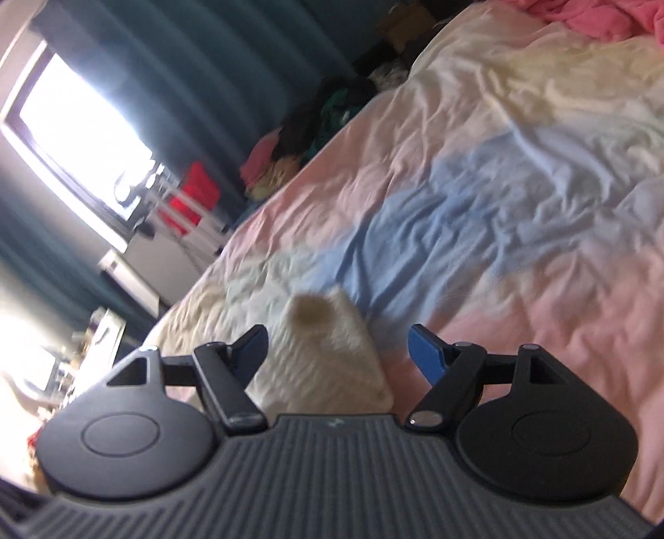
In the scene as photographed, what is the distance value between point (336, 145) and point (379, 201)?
0.700ft

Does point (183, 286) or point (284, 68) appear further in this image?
point (183, 286)

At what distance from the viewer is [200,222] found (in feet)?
4.569

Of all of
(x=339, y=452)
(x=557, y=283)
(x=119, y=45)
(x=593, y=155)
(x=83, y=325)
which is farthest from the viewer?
(x=83, y=325)

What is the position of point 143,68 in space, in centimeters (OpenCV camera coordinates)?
(-104.2, -102.2, 117.2)

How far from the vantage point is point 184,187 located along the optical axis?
4.149ft

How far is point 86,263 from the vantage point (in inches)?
62.43

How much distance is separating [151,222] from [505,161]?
190.0cm

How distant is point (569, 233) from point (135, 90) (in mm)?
1857

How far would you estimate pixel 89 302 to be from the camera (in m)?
1.610

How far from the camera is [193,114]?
1.391 m

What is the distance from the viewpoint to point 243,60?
1336mm

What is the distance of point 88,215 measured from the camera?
4.989ft

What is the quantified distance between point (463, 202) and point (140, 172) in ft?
4.398

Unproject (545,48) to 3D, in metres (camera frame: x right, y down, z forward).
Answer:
(0.402, -0.407, 0.387)

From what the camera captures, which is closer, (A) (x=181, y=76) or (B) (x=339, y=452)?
(B) (x=339, y=452)

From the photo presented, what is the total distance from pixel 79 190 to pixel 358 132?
6.417 ft

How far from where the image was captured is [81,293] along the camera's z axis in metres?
1.568

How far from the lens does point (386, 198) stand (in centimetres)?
46.5

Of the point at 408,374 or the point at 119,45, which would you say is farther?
the point at 119,45

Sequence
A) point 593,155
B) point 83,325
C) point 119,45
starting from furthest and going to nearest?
point 83,325 → point 119,45 → point 593,155

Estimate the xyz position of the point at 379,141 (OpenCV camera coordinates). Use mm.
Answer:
(81, -226, 562)

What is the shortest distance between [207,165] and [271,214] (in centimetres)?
111.9
